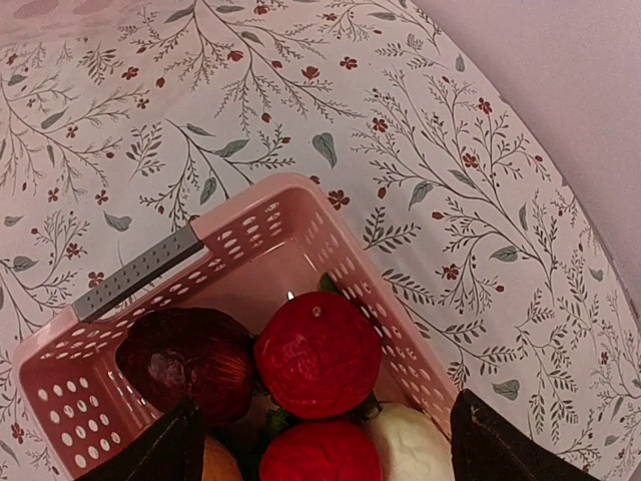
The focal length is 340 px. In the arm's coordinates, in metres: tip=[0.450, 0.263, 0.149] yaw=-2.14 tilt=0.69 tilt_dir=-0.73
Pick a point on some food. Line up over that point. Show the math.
Food: at (316, 350)
Going straight down, the gripper lands at: (308, 376)
Error right in the picture ≈ 0.005 m
Error up in the picture ≈ 0.014 m
Picture right, in the arm's axes = (cos(yaw), sin(yaw)) = (cos(-2.14), sin(-2.14)) = (-0.539, -0.842)
Picture up, in the arm's axes = (-sin(yaw), cos(yaw)) = (0.842, -0.539)
Move = error right × picture right + error up × picture up = 0.005 × (-0.539, -0.842) + 0.014 × (0.842, -0.539) = (0.009, -0.012) m
Goal = tip + move = (0.450, 0.263) + (0.009, -0.012) = (0.459, 0.251) m
Length of the move = √(0.009² + (-0.012)²) = 0.015 m
Lined up already (within 0.02 m)? 0.015 < 0.02, so yes
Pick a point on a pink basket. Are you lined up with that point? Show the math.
Pink basket: at (290, 225)
Going straight down, the gripper lands at: (308, 376)
Error right in the picture ≈ -0.007 m
Error up in the picture ≈ 0.092 m
Picture right, in the arm's axes = (cos(yaw), sin(yaw)) = (cos(-2.14), sin(-2.14)) = (-0.539, -0.842)
Picture up, in the arm's axes = (-sin(yaw), cos(yaw)) = (0.842, -0.539)
Move = error right × picture right + error up × picture up = -0.007 × (-0.539, -0.842) + 0.092 × (0.842, -0.539) = (0.081, -0.044) m
Goal = tip + move = (0.450, 0.263) + (0.081, -0.044) = (0.531, 0.219) m
Length of the move = √(0.081² + (-0.044)²) = 0.092 m
Lined up (within 0.02 m)? 0.092 ≥ 0.02, so no
